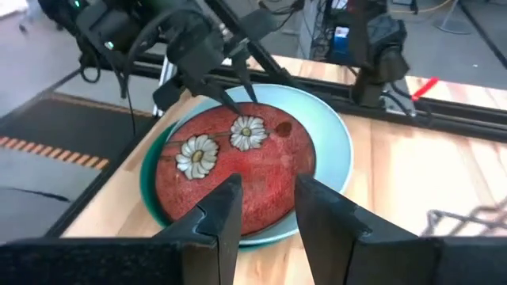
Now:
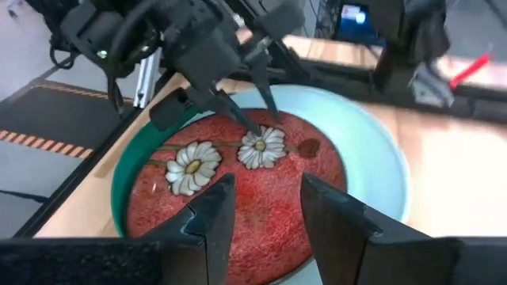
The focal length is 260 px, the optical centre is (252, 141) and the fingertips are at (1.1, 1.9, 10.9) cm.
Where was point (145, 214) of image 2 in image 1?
[172, 198]
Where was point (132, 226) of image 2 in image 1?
[164, 208]
